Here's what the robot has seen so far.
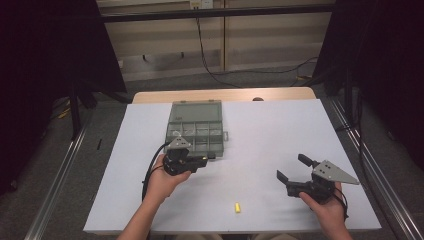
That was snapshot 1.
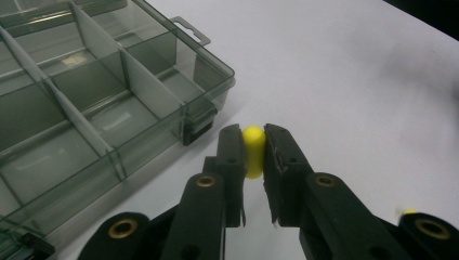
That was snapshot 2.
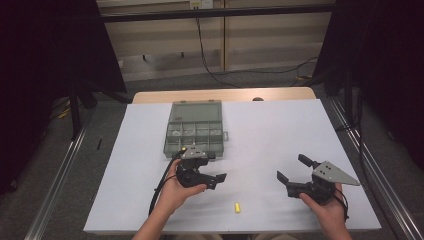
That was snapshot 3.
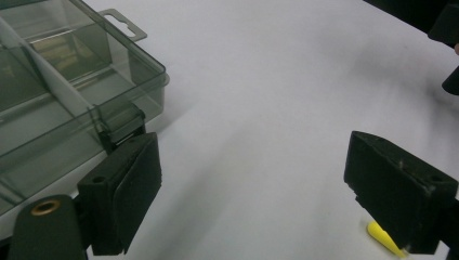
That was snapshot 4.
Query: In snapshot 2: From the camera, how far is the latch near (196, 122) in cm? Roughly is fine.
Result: 15
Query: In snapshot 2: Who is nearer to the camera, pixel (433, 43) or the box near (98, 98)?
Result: box near (98, 98)
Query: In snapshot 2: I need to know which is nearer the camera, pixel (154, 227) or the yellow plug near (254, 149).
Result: pixel (154, 227)
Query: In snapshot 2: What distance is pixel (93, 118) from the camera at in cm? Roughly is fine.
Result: 17
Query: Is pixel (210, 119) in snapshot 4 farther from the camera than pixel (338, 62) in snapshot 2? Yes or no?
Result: No.
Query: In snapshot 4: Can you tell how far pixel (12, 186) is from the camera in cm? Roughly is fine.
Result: 11
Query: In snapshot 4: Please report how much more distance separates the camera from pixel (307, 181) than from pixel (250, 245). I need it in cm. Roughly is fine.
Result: 3
